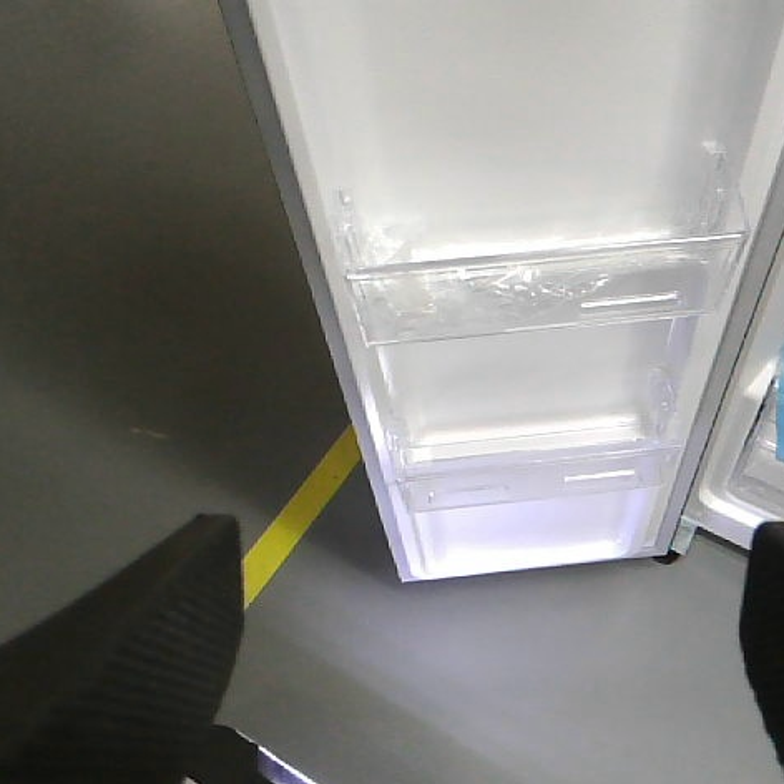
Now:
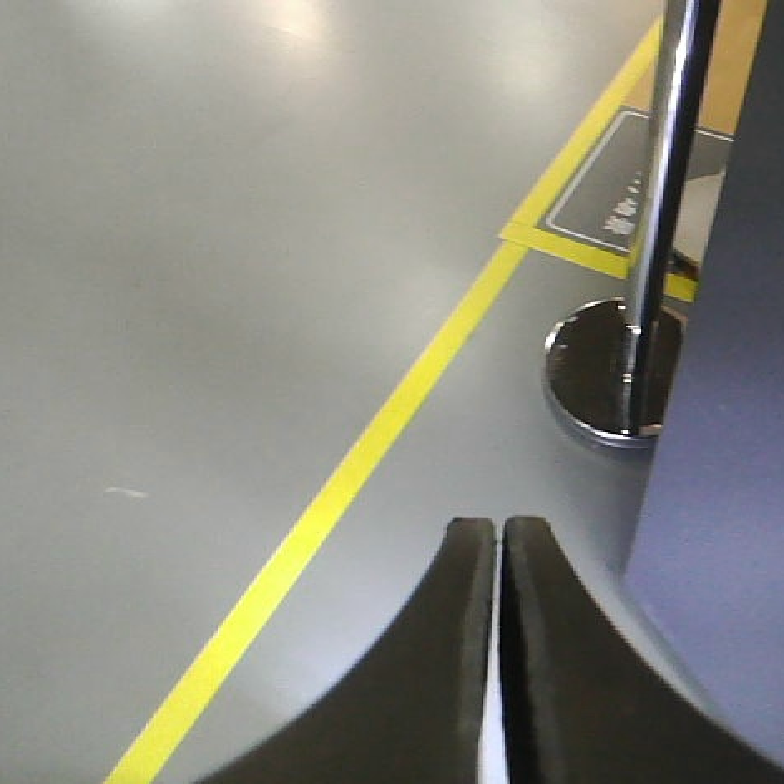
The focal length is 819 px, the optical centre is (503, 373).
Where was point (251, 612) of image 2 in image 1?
[270, 552]
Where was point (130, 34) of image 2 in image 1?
out of view
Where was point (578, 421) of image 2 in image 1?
hidden
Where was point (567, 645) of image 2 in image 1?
on the gripper
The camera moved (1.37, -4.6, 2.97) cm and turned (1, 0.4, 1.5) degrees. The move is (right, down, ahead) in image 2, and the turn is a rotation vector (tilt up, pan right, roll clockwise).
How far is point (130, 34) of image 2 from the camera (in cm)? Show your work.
In image 1: out of view, so can't triangulate
Estimated depth ≈ 213.5 cm
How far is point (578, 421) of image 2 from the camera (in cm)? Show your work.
In image 1: hidden, so can't triangulate
Estimated depth ≈ 131.4 cm
